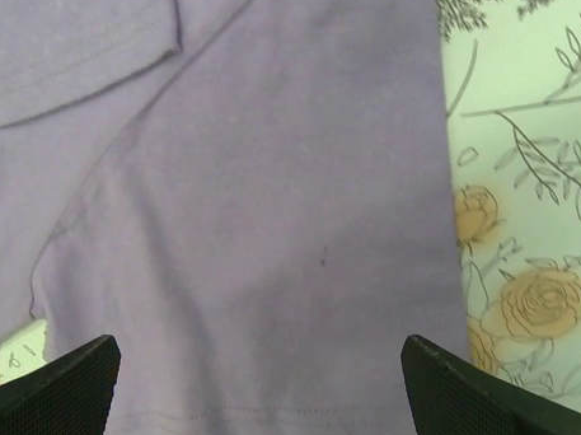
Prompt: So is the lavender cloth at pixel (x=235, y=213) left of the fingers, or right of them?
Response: Left

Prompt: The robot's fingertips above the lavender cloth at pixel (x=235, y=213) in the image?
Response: No

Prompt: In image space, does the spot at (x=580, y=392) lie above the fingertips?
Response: No

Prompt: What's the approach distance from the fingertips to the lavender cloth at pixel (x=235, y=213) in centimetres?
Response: 6.8 cm

